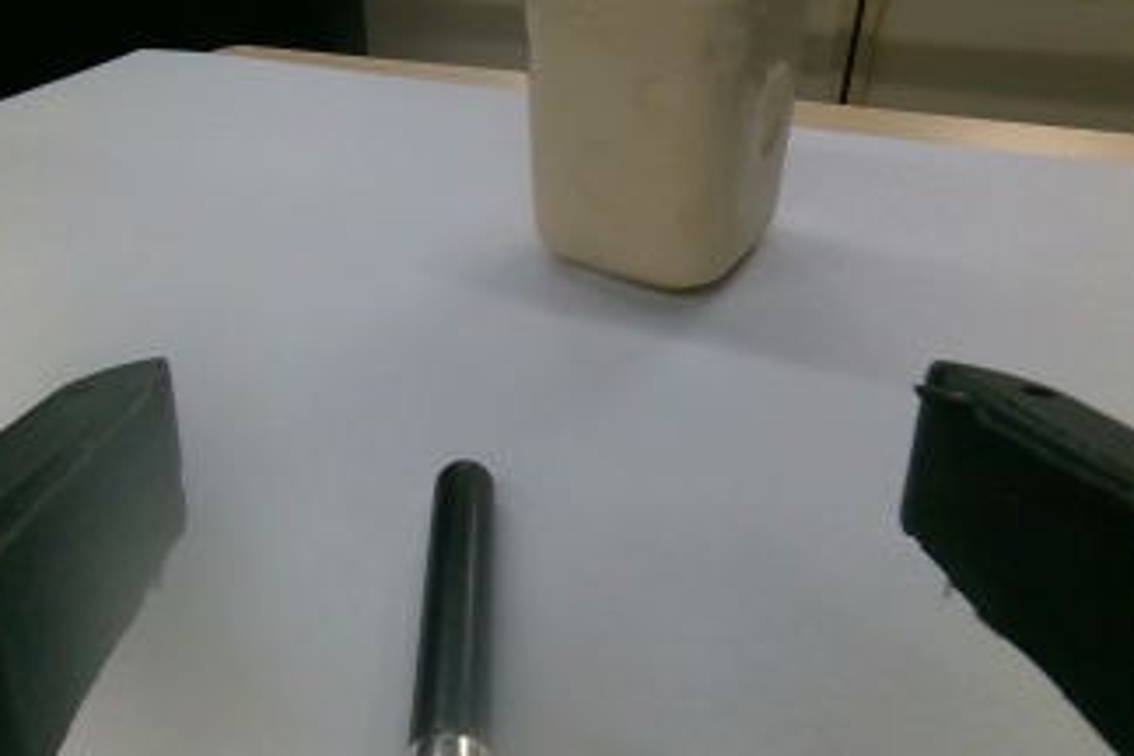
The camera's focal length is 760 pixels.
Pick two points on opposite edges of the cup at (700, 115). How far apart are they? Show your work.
True span ≈ 9.6 cm
Edge pixels: (530, 115), (792, 115)
Span in pixels = 792 − 530 = 262 px
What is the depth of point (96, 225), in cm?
38.4
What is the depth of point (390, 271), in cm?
32.2
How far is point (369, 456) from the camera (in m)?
0.23
